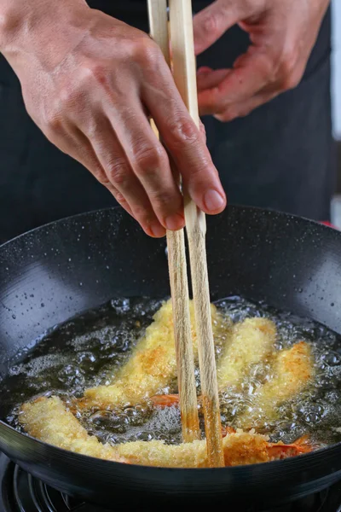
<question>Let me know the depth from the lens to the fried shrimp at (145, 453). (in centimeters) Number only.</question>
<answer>49.6</answer>
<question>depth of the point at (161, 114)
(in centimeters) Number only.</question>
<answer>46.8</answer>
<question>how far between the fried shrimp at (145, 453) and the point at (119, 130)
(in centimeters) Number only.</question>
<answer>16.0</answer>
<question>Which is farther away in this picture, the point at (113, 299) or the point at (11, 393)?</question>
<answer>point at (113, 299)</answer>
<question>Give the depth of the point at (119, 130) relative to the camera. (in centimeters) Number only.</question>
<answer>47.6</answer>
